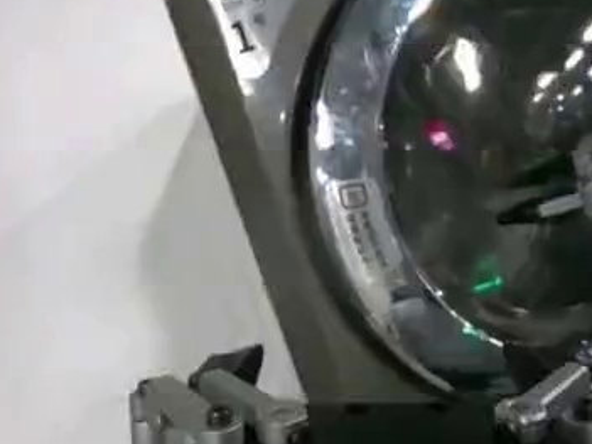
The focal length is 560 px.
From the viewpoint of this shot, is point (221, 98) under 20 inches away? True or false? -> False
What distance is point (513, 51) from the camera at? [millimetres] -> 599 millimetres.
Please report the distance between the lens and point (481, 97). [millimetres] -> Estimated at 603 millimetres.
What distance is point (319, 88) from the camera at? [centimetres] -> Its depth is about 56.3 centimetres.
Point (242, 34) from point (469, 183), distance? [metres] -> It's about 0.291 metres.
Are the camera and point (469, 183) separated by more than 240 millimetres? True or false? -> True
